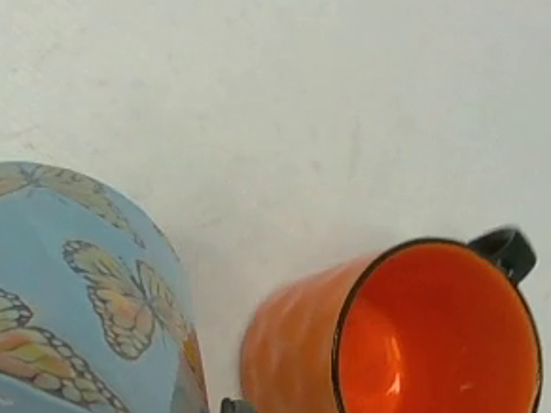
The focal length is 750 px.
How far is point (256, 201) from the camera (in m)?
0.33
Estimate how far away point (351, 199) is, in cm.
34.8
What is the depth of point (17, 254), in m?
0.11
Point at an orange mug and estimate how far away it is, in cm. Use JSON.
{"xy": [392, 362], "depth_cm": 34.1}
